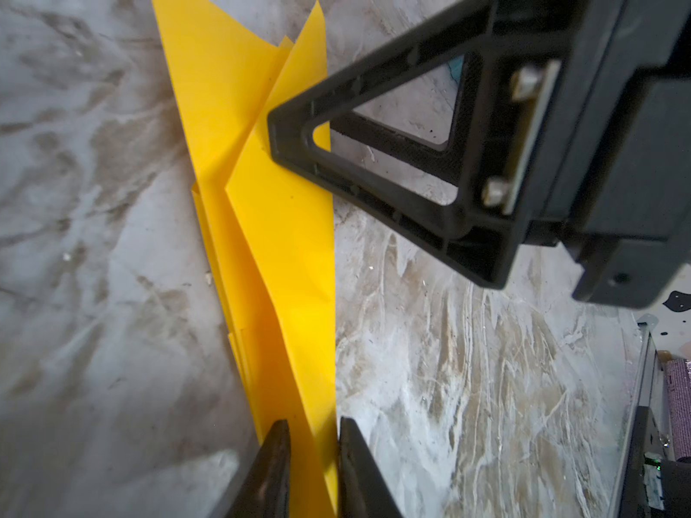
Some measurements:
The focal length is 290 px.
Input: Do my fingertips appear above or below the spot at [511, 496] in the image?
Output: Above.
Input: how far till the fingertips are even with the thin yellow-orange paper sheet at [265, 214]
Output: About 3.5 centimeters.
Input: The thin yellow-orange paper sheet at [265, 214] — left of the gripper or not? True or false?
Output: True.
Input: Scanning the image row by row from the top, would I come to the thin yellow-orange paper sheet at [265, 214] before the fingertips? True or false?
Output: True.
